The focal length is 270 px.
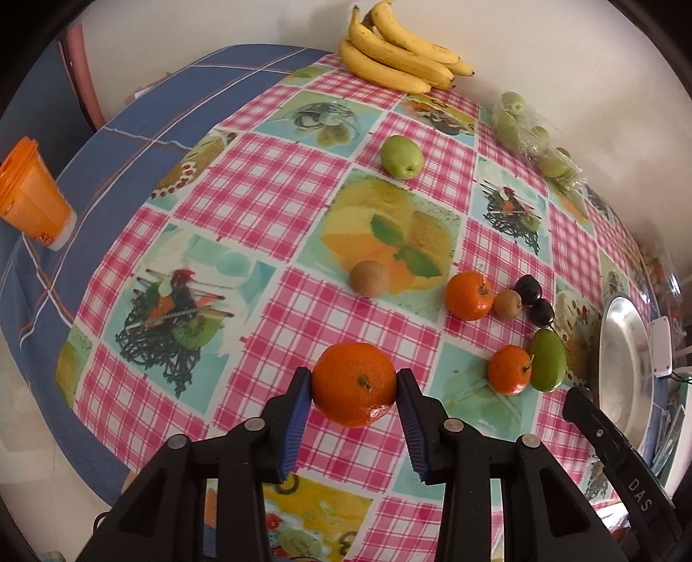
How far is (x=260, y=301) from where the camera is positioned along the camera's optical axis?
177mm

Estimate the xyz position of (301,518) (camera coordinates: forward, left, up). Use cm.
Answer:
(13.1, 3.2, -14.1)

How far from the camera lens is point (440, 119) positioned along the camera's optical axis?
0.953 ft

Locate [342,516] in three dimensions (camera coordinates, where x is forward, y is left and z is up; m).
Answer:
(0.136, 0.005, -0.141)

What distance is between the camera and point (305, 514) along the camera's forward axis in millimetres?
133

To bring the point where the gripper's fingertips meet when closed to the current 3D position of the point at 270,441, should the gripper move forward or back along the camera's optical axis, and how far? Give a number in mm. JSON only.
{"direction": "back", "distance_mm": 61}

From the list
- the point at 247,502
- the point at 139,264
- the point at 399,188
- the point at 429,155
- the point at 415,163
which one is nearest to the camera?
the point at 247,502

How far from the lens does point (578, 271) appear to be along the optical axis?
0.250 meters

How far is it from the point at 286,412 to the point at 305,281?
118 millimetres

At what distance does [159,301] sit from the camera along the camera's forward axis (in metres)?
0.163

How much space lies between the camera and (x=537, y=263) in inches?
9.17

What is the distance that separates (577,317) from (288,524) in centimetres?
34.2

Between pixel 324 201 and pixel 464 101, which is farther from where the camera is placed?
pixel 464 101

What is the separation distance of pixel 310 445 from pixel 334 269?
0.124m

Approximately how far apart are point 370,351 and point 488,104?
20.34 inches

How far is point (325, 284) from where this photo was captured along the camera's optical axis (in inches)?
7.42

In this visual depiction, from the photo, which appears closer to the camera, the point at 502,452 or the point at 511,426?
the point at 502,452

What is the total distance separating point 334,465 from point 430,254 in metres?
0.177

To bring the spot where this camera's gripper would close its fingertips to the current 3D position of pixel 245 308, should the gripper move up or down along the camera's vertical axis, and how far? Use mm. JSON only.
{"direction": "up", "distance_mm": 32}

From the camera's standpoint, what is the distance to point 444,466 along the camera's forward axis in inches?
2.37

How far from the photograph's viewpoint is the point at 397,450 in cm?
15.8

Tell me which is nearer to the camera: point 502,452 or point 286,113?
point 502,452

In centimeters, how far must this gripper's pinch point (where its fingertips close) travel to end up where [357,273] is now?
7.1

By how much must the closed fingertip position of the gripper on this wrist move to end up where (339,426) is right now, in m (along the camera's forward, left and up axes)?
(0.028, 0.007, -0.044)

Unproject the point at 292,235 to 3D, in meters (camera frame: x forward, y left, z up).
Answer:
(0.197, 0.045, 0.053)

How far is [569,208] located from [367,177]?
0.328m

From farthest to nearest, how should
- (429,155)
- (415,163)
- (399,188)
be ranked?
(429,155), (399,188), (415,163)
